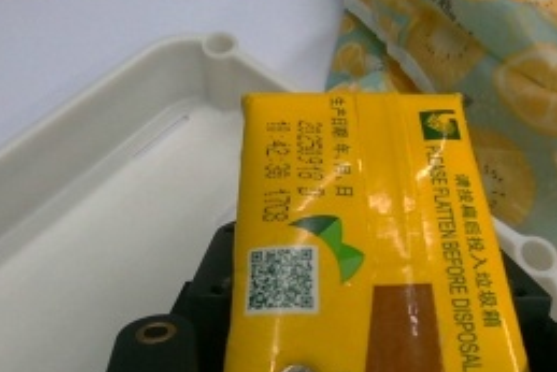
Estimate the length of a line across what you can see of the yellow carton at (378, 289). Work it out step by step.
Real size: about 4.3 cm
Edge pixels: (235, 289), (508, 289)
Apparent size = 508 - 235 = 273 px
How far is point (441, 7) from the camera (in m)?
0.182
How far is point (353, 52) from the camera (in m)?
0.235
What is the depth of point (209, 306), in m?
0.080
